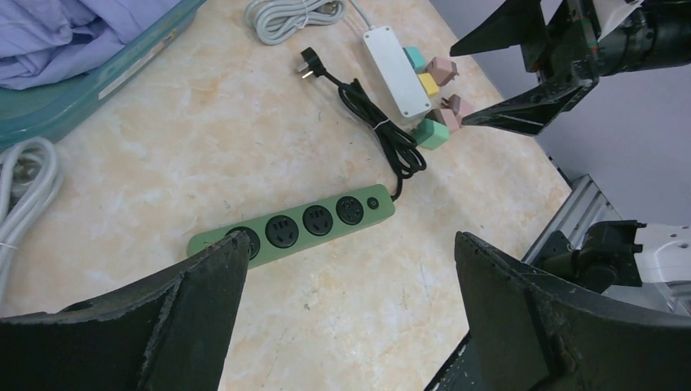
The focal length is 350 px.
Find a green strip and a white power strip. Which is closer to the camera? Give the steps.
Green strip: at (294, 230), depth ≈ 38.4 cm
White power strip: at (397, 59), depth ≈ 55.1 cm
Comparison: 38.4 < 55.1
Closer to the camera: green strip
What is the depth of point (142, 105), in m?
0.39
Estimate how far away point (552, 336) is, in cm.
7.7
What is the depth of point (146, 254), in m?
0.34
